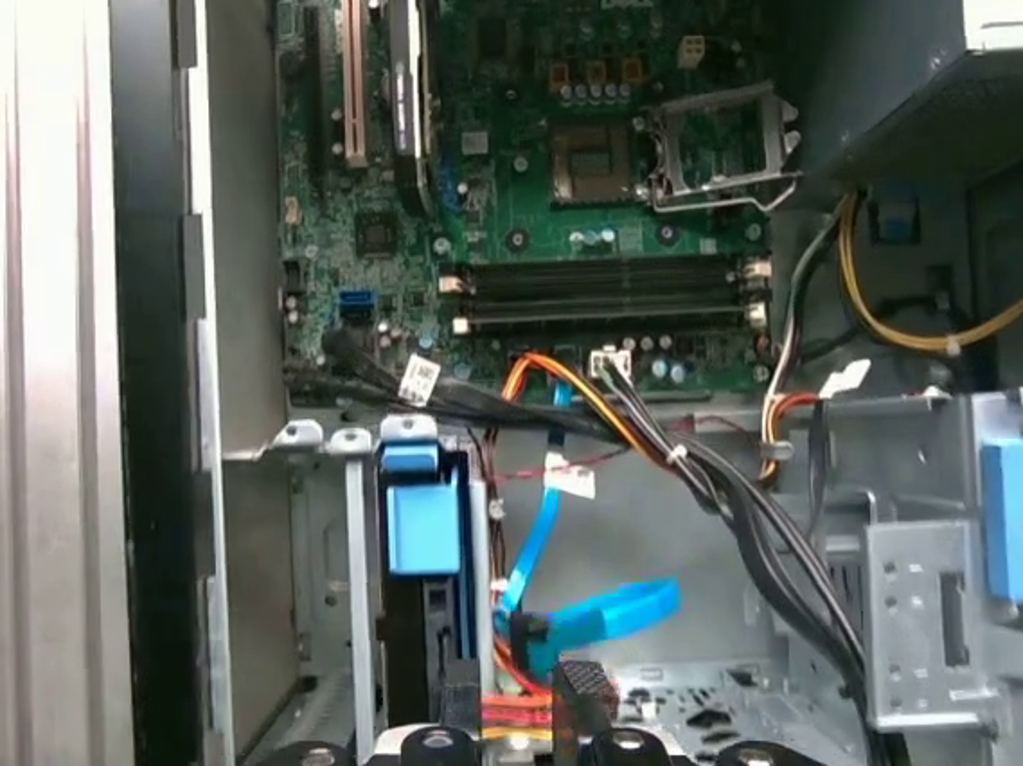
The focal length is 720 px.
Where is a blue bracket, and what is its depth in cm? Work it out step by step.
Pixel: (1016, 464)
Endpoints: (1014, 439), (1014, 601)
Size in pixels = 601 − 439 = 162 px
Real size ≈ 4.6 cm
Distance = focal length × real size ÷ size in pixels = 720 × 4.6 ÷ 162 = 20.4 cm
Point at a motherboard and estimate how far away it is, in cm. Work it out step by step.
Pixel: (529, 166)
Endpoints: (281, 188), (791, 188)
Size in pixels = 791 − 281 = 510 px
Real size ≈ 25.0 cm
Distance = focal length × real size ÷ size in pixels = 720 × 25.0 ÷ 510 = 35.3 cm
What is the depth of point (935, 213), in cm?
36.2
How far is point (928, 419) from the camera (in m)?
0.23
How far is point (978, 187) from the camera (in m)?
0.35
